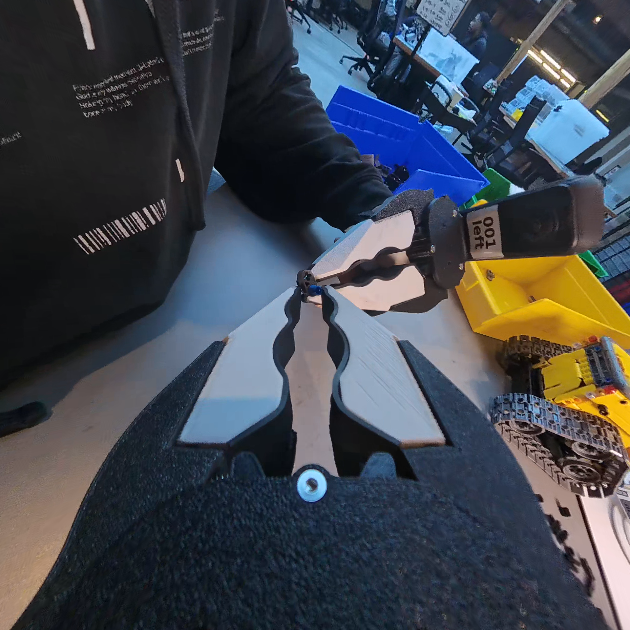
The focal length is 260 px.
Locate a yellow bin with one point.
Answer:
(532, 300)

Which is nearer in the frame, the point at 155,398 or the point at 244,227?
the point at 155,398

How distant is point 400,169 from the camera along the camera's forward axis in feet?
1.928

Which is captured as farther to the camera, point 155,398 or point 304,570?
point 155,398

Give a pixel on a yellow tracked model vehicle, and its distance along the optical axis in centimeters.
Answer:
(562,409), 28.7 centimeters

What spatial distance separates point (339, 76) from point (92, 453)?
4.510 meters

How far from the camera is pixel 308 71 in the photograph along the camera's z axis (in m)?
2.981

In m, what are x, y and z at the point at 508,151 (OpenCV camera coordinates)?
(2.023, -1.711, 2.760)

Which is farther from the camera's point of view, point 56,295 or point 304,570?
point 56,295

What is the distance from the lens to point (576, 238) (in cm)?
15.3

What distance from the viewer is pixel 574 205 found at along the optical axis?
0.492ft

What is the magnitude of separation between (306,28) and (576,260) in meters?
5.580

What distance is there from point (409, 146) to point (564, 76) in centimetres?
695.0

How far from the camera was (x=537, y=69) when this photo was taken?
186.82 inches

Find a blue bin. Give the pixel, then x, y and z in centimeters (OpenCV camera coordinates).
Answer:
[392, 136], at (16.7, -38.6, 57.2)

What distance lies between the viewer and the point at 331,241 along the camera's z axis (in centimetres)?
36.7

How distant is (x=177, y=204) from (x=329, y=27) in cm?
658.3

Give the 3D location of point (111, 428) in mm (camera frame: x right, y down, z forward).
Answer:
(-123, 69, 160)

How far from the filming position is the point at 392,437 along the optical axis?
0.211ft

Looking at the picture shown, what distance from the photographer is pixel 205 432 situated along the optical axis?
65 millimetres
